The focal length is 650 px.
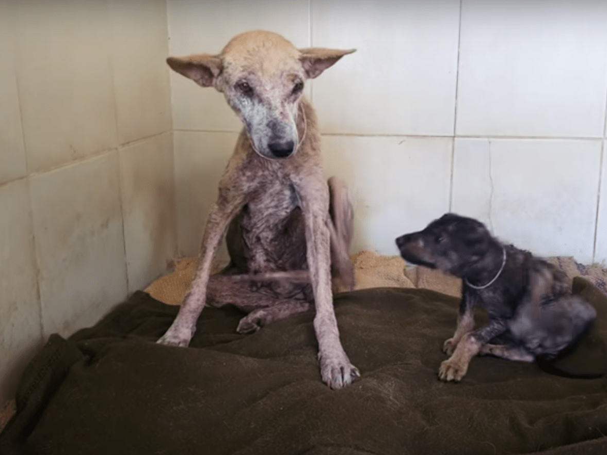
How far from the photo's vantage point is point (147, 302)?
2.37 meters

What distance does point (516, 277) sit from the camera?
170 cm

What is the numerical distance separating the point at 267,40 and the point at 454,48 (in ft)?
3.70

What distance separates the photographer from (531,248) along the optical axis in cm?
272

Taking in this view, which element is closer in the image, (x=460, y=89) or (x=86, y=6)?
(x=86, y=6)

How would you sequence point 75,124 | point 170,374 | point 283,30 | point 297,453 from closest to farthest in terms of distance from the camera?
1. point 297,453
2. point 170,374
3. point 75,124
4. point 283,30

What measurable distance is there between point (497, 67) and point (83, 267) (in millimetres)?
1738

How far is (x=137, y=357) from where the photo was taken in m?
1.76

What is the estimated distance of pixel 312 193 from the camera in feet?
6.47

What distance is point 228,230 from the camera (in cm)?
230

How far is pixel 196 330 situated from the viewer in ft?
6.90

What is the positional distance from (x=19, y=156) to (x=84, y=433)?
0.76 m

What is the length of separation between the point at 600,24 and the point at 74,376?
2243 millimetres

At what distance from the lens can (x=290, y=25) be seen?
260 cm

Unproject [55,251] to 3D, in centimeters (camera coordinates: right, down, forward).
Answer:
(-74, 7, 194)

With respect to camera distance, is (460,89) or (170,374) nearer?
(170,374)

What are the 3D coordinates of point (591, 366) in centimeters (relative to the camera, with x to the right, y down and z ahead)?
(78, 38, 177)

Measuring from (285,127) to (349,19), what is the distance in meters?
1.12

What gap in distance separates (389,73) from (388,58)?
2.4 inches

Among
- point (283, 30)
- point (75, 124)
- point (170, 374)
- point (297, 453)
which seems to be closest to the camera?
point (297, 453)

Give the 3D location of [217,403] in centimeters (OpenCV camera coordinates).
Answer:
(-21, 43, 160)

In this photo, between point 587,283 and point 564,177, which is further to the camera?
point 564,177

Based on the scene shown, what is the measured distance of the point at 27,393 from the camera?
168 cm
